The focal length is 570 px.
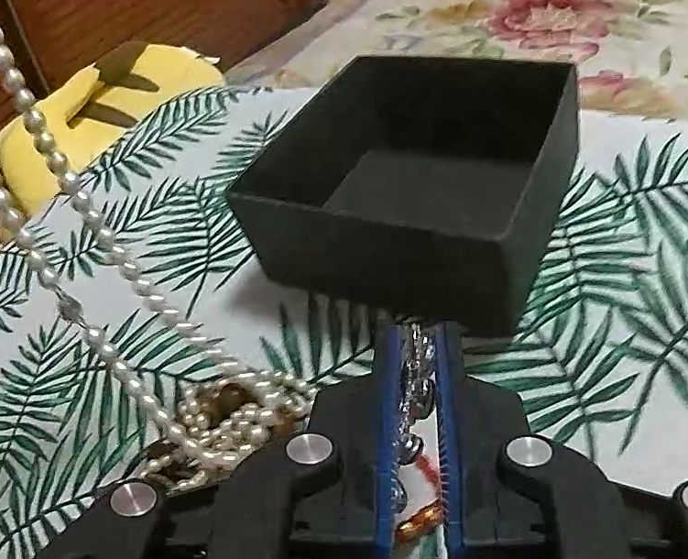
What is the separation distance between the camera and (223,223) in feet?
1.072

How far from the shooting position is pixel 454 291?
0.211 metres

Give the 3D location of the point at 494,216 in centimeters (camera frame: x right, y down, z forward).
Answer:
(7.2, -3.0, 26.4)

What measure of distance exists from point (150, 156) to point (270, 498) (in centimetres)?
38.9

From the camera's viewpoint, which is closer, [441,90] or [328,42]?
[441,90]

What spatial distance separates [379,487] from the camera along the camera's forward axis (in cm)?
8.1

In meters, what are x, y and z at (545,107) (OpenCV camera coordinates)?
(0.100, -0.084, 0.259)

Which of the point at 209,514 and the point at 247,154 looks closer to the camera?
the point at 209,514

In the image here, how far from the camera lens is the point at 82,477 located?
0.226m

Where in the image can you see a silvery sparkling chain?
(417, 371)

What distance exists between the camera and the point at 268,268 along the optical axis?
0.271 m

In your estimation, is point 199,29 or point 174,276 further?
point 199,29

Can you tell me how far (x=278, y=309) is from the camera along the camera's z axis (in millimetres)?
267

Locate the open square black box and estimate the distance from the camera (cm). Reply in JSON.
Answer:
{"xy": [421, 179], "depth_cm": 30.0}

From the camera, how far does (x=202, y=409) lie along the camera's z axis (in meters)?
0.221

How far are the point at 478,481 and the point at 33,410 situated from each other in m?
0.264

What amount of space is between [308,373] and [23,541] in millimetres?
159

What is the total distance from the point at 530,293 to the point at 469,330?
3.0cm

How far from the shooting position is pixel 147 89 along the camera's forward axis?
708 mm
